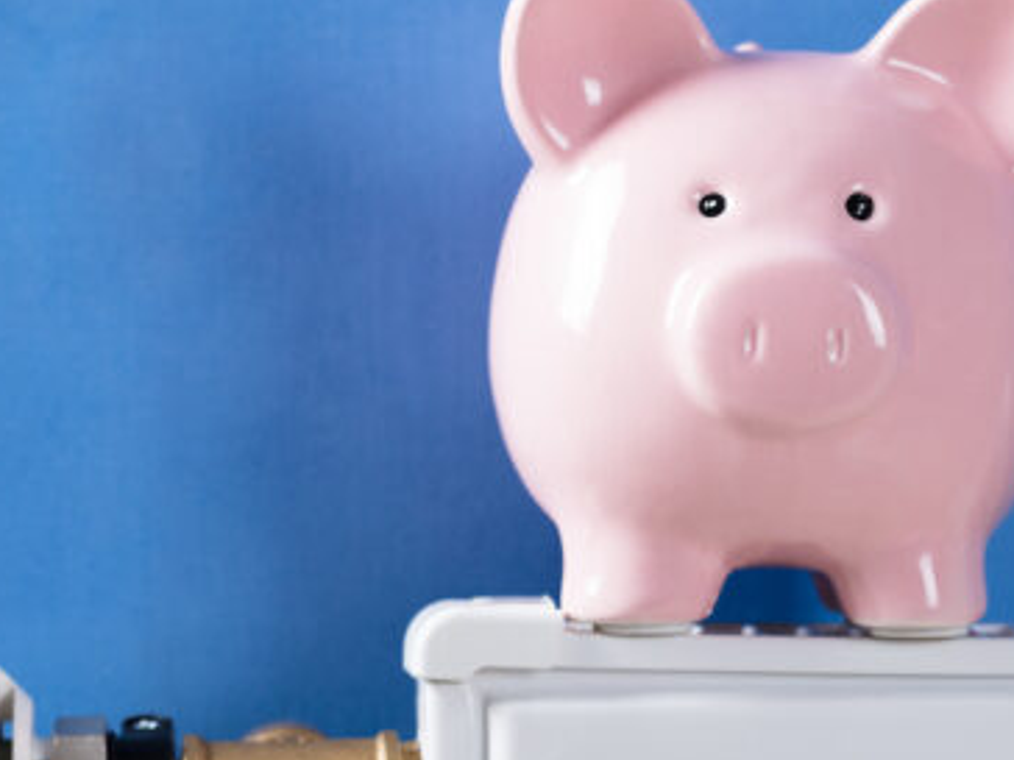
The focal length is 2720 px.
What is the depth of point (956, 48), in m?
0.55
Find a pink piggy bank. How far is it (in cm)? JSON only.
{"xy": [781, 290], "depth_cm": 51.0}
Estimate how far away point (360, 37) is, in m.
0.64
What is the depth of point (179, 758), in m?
0.59
